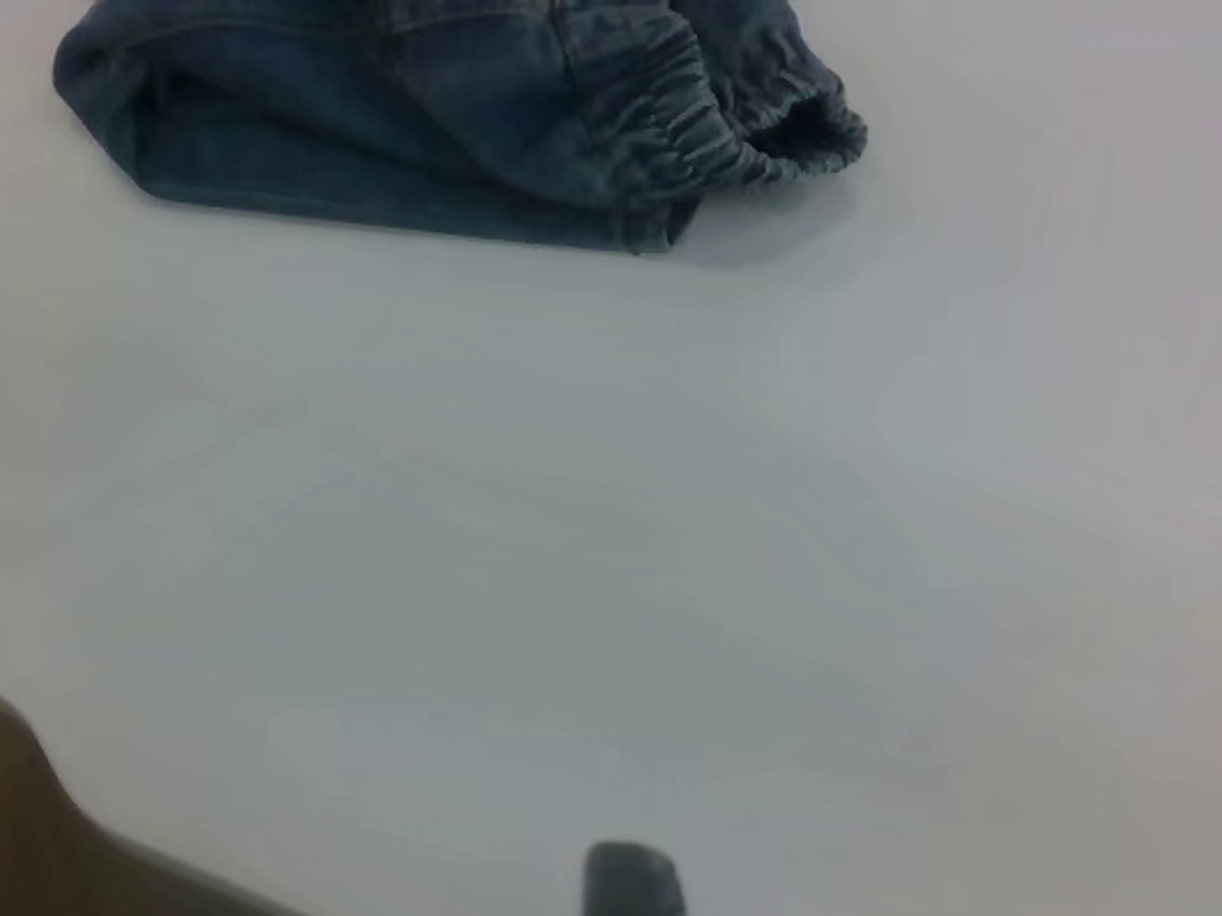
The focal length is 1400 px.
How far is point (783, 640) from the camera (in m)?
0.436
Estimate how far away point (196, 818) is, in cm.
41.7
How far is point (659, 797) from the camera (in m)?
0.414
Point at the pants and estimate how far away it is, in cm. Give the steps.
Position in the image: (440, 113)
Endpoints: (83, 126), (864, 126)
Size in the image = 864 - 83 = 781 px
Physical size ≈ 28.9 cm
Distance from the camera = focal length · physical size / size in the image = 1400 · 28.9 / 781 = 51.8 cm
